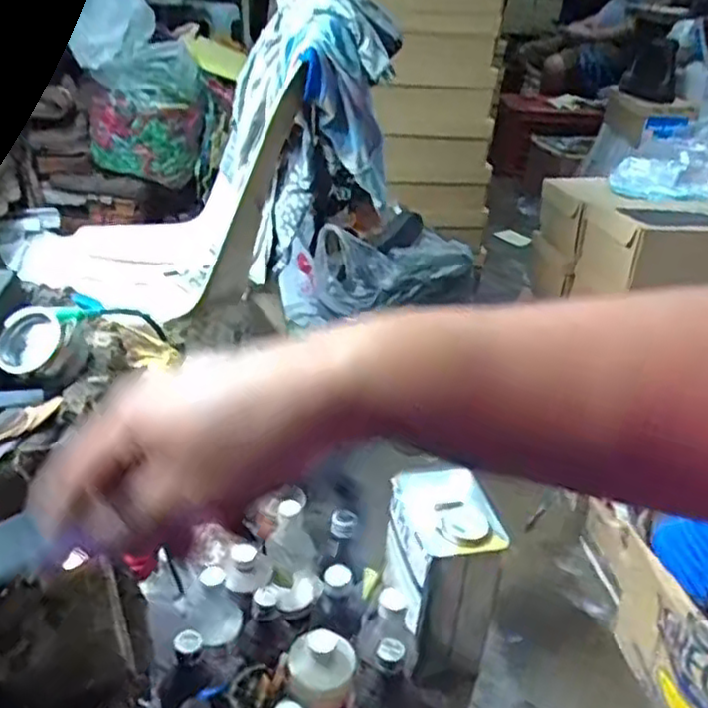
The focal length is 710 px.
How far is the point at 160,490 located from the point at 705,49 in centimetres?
243.5

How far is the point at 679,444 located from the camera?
29.0cm

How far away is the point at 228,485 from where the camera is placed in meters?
0.263

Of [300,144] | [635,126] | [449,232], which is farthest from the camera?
[635,126]

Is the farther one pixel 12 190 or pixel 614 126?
pixel 614 126

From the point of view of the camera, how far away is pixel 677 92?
2122mm

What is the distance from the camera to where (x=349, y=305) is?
5.321ft

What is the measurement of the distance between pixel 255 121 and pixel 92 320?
1.621ft

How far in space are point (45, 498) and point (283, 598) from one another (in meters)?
0.721

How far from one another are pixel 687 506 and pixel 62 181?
1.748m

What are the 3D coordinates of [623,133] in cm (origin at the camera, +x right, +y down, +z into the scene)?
(87.8, -71.6, 231.5)

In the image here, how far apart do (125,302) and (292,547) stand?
474 mm

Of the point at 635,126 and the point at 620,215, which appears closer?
the point at 620,215

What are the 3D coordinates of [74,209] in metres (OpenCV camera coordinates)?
(-0.698, -0.361, 1.774)

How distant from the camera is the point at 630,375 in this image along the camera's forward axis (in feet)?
0.929

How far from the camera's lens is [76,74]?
1.703 metres

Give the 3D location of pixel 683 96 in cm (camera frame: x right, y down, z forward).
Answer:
(97.6, -76.1, 210.8)

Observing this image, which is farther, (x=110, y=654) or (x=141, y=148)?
(x=141, y=148)

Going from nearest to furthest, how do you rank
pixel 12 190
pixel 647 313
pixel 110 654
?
pixel 647 313 < pixel 110 654 < pixel 12 190

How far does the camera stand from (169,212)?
1880mm

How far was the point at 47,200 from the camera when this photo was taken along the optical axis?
5.702 feet

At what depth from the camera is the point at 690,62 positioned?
2.207 m

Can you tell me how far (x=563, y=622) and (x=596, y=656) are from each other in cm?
6.0
